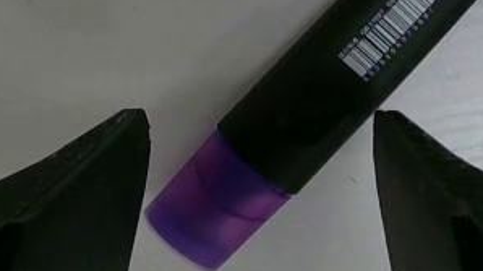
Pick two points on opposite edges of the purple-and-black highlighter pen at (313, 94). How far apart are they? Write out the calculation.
True size ≈ 2.5 cm
Endpoints: (279, 62), (353, 132)
Size in the image = √((353 − 279)² + (132 − 62)²) = 102 px
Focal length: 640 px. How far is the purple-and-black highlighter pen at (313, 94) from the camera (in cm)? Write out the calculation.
Depth = focal length × true size / size in the image = 640 × 2.5 / 102 = 15.7 cm
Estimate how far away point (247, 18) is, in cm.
16.4
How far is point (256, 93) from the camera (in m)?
0.158
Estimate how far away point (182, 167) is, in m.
0.167
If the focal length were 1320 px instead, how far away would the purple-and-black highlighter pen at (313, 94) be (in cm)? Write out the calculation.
Depth = focal length × true size / size in the image = 1320 × 2.5 / 102 = 32.4 cm
